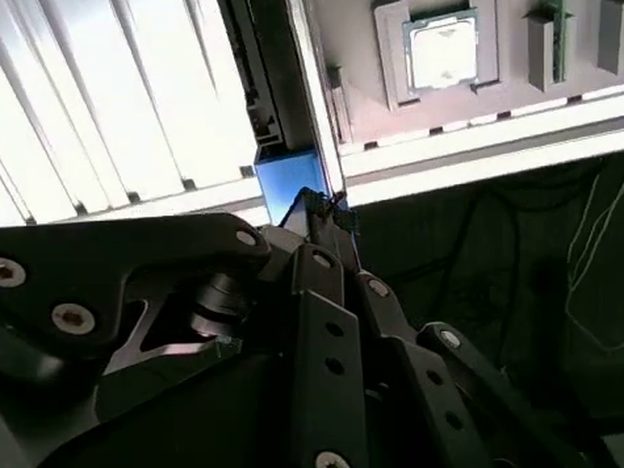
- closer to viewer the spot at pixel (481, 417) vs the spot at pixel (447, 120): spot at pixel (481, 417)
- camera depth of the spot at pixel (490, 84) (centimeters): 29.0
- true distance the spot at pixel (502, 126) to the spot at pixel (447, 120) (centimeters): 3.6
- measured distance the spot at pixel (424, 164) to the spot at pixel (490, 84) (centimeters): 6.3
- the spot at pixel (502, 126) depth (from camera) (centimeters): 32.1
